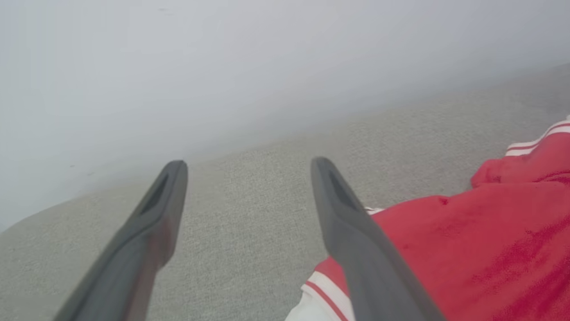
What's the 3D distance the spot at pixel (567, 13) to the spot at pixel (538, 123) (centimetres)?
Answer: 44.2 cm
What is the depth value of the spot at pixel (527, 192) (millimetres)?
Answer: 244 mm
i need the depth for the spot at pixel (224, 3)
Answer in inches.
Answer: 18.5 in
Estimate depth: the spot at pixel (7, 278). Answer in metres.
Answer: 0.317 m
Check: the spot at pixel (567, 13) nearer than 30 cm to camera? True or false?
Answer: false
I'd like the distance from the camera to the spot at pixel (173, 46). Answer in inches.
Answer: 19.4 in
